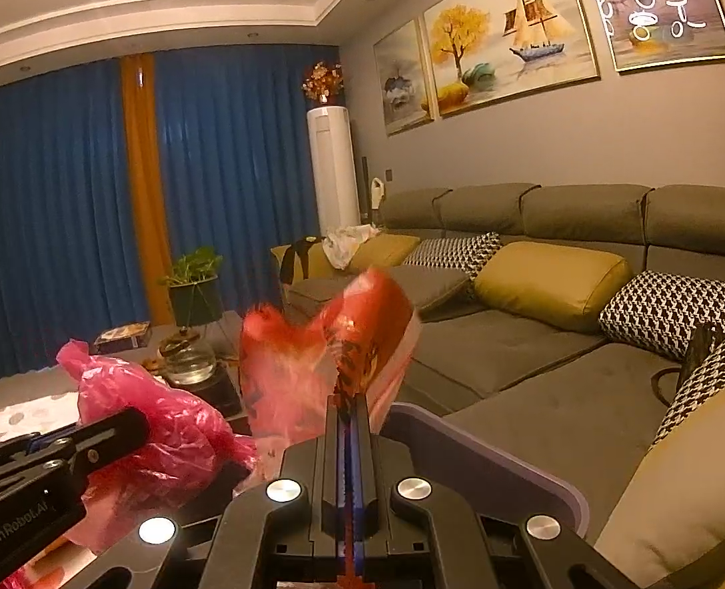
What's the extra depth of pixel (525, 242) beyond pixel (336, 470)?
Around 1.63 metres deeper.
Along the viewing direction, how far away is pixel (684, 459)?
It's roughly 0.31 metres from the lens.
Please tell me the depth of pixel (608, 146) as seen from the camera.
I'd estimate 1.49 metres.
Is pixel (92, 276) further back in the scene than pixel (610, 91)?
yes
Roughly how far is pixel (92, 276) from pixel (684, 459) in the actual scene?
They're about 3.43 metres apart.
